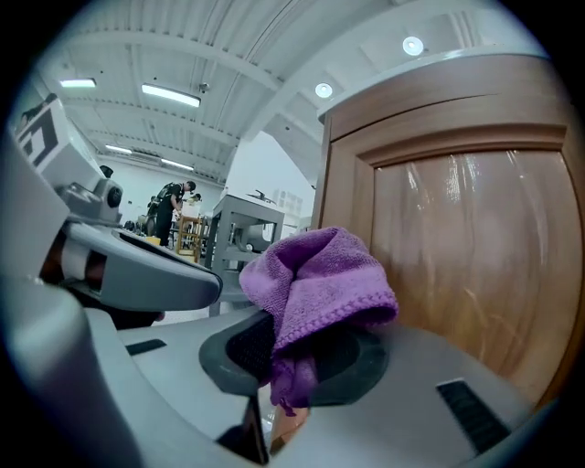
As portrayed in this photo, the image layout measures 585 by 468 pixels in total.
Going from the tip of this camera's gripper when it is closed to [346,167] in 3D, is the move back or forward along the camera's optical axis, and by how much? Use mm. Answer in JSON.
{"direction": "forward", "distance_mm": 26}

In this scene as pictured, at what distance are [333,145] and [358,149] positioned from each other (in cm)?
4.1

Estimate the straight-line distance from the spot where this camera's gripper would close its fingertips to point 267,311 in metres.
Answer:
0.032

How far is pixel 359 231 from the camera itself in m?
0.113

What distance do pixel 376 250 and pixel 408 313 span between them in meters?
0.054

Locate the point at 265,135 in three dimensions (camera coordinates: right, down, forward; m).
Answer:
(-0.929, -3.087, 3.686)

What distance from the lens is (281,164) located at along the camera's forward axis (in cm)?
413.1

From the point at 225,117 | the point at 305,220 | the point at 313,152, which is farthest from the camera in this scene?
the point at 313,152

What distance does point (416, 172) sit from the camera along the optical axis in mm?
84

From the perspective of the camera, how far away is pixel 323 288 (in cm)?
7.4

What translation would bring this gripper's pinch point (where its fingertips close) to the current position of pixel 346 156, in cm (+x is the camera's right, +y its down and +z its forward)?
(6.3, -13.9, 2.8)

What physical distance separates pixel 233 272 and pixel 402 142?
1.531 metres

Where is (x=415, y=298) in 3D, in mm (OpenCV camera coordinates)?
(83, 44, 72)

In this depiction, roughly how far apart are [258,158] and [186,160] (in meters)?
2.738

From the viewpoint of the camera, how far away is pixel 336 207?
0.442 feet

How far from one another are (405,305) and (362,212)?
82mm

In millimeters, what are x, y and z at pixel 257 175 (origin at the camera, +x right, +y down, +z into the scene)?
(-1047, -1627, 3538)

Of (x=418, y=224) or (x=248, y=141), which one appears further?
(x=248, y=141)

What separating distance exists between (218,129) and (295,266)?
4.017 metres

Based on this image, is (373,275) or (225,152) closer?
(373,275)

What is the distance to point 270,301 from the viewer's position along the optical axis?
0.078 m

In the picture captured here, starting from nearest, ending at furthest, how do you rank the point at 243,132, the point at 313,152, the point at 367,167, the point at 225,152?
the point at 367,167
the point at 243,132
the point at 225,152
the point at 313,152

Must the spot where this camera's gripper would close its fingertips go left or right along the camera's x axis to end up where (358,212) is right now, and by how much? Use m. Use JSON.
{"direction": "right", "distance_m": 0.064}

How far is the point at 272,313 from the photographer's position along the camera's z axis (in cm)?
7.6

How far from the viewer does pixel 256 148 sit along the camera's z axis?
3.449 m

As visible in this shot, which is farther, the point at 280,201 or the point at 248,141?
the point at 280,201

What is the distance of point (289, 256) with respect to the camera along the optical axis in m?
0.096
